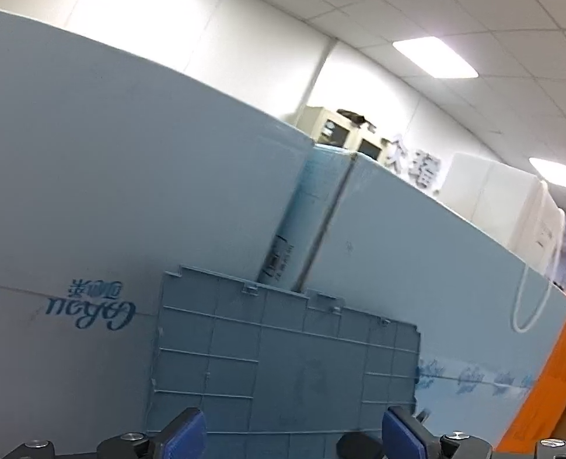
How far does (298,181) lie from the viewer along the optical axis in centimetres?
27.5

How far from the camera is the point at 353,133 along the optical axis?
3.96m

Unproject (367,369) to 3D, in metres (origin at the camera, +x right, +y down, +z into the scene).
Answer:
(0.055, 0.089, 0.266)

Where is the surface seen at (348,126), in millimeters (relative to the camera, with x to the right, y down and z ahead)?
(591, -961, 3923)

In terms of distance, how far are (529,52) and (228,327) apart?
318.2 centimetres

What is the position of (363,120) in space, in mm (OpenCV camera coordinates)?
(743, -1047, 3984)

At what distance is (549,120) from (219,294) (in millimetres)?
4097

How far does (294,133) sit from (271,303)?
10.6cm

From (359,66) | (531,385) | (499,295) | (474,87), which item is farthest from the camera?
(359,66)

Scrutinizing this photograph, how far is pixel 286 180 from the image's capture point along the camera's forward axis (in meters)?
0.27

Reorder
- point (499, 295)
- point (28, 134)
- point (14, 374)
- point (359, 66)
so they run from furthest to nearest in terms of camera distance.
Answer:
1. point (359, 66)
2. point (499, 295)
3. point (14, 374)
4. point (28, 134)

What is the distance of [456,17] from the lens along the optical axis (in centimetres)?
264.9

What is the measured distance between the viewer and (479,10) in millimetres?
2395

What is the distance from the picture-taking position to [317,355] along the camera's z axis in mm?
241

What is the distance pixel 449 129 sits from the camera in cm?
472.6

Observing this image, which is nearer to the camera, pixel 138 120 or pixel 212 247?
pixel 138 120

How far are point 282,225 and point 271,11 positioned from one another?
4068 mm

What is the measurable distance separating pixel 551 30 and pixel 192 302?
287.7 cm

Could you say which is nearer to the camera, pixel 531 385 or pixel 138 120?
pixel 138 120

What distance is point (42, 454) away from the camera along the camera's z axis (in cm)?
8.0

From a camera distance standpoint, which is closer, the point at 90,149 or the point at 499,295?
the point at 90,149

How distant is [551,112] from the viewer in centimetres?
315.9

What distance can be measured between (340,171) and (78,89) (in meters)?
0.16
